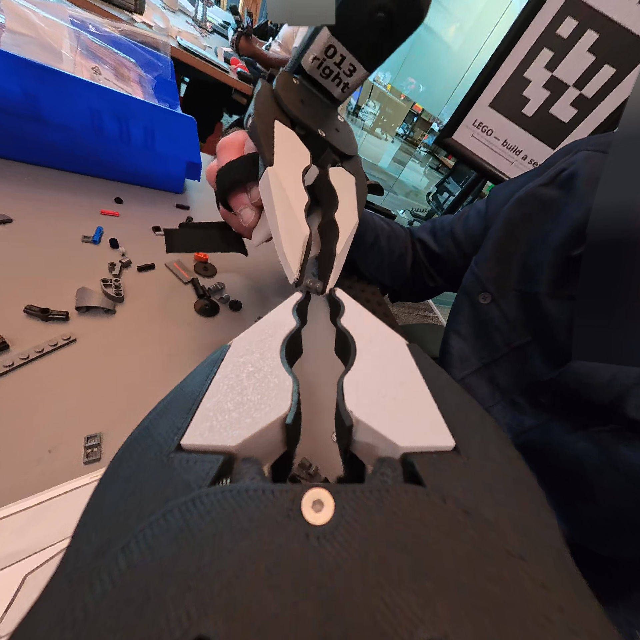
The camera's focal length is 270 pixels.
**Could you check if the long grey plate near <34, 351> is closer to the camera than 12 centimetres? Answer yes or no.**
no

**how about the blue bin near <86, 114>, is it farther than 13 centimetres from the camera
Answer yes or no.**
yes

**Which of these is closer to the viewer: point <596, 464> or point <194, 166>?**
point <596, 464>

